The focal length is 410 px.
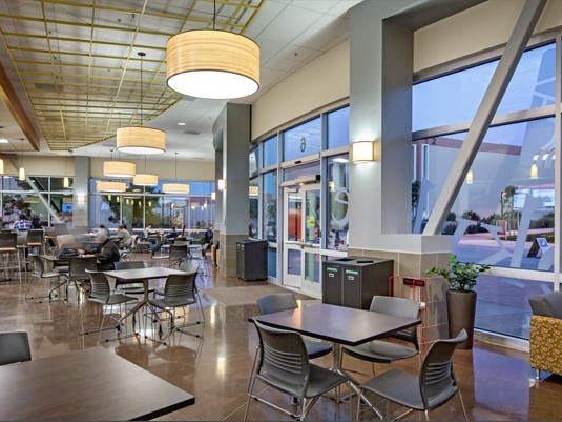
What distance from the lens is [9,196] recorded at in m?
18.6

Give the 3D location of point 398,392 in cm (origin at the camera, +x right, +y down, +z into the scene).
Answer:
(78, 120, 274)

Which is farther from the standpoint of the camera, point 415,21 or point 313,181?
point 313,181

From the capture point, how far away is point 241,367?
4.34 metres

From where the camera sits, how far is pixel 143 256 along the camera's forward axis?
1596 centimetres

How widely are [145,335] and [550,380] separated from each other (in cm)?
474

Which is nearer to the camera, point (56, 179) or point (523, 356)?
point (523, 356)

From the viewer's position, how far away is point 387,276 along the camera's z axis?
5.50m

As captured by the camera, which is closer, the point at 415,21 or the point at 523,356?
the point at 523,356

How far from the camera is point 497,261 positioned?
5.41m

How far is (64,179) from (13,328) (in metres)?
14.8

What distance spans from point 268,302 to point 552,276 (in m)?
3.38

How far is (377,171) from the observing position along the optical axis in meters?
5.86

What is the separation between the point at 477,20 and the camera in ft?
17.5

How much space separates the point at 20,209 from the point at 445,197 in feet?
64.0

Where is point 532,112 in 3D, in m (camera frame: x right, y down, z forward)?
(3.03, -1.19, 5.02)

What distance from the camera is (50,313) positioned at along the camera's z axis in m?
6.70

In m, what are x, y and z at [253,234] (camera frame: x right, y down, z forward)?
(-0.79, 0.66, 11.78)

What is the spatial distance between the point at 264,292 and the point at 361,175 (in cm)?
379

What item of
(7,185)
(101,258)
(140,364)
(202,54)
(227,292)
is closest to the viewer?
(202,54)

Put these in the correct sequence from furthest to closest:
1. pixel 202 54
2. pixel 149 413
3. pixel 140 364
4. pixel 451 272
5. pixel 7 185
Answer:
pixel 7 185 → pixel 451 272 → pixel 140 364 → pixel 202 54 → pixel 149 413

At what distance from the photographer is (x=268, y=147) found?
10964 mm

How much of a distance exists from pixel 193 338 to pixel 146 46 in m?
4.76
